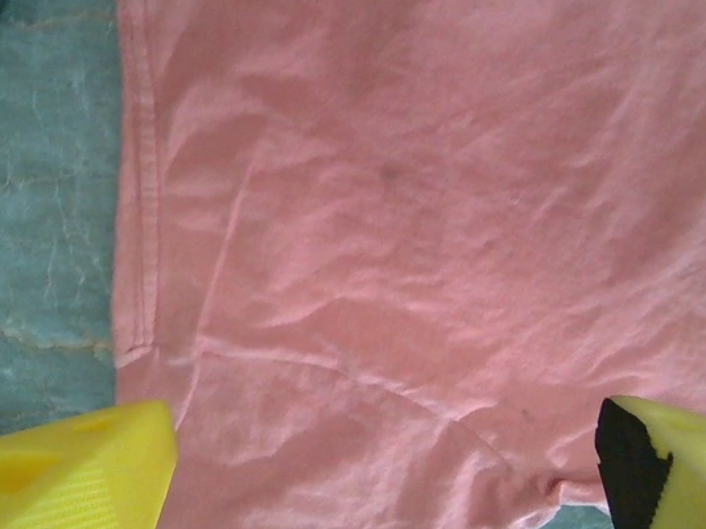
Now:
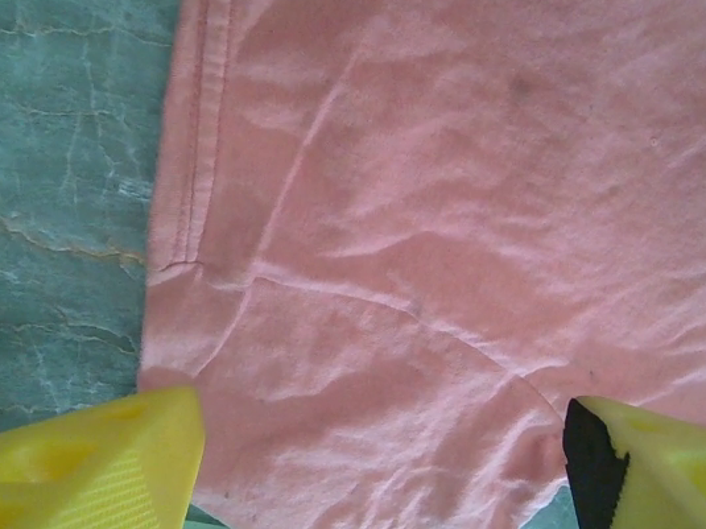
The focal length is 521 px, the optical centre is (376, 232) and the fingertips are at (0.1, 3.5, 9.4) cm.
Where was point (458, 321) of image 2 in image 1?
[381, 372]
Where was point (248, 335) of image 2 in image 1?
[205, 404]
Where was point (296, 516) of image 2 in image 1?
out of view
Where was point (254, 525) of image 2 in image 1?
out of view
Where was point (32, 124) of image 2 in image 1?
[20, 250]
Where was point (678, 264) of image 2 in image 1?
[572, 300]
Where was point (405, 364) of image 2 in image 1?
[347, 418]
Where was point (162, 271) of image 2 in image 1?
[126, 353]
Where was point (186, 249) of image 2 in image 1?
[143, 333]
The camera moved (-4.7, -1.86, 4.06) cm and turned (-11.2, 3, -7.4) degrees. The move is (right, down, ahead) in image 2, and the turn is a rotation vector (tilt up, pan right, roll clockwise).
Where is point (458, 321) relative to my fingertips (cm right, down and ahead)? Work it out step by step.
Same point in image 1: (381, 372)
Lens distortion: small
Without the rotation = (381, 372) rotated by (11.2, -3, 7.4) degrees = (343, 265)
Shift in x = 343 - 458 = -115 px
Pixels from centre = 343 - 376 = -33 px
Depth = (focal length · move right - pixels from centre · move ahead) / shift = (521 · (-4.7) - (-33) · 4.06) / (-115) = (-2448.7 - (-133.98)) / (-115) = -2314.72 / (-115) = 20.1 cm
Right of the camera = (x - centre x) · depth / focal length = (458 - 376) · 20.1 / 521 = 3.2 cm
Down from the camera = (y - centre y) · depth / focal length = (321 - 232) · 20.1 / 521 = 3.4 cm
Offset = (right, down, depth) - fingertips = (3.2, 3.4, 20.1) - (0.1, 3.5, 9.4) = (3.1, -0.1, 10.7) cm
Between the fingers? no
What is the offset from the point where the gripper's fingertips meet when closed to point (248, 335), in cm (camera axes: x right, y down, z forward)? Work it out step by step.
Same point in image 1: (205, 404)
Lens distortion: small
Without the rotation = (205, 404) rotated by (11.2, -3, 7.4) degrees = (168, 275)
Shift in x = 168 - 248 = -80 px
Pixels from centre = 168 - 376 = -208 px
Depth = (focal length · move right - pixels from centre · move ahead) / shift = (521 · (-4.7) - (-208) · 4.06) / (-80) = (-2448.7 - (-844.48)) / (-80) = -1604.22 / (-80) = 20.1 cm
Right of the camera = (x - centre x) · depth / focal length = (248 - 376) · 20.1 / 521 = -4.9 cm
Down from the camera = (y - centre y) · depth / focal length = (335 - 232) · 20.1 / 521 = 4.0 cm
Offset = (right, down, depth) - fingertips = (-4.9, 4.0, 20.1) - (0.1, 3.5, 9.4) = (-5.0, 0.5, 10.7) cm
Between the fingers? no
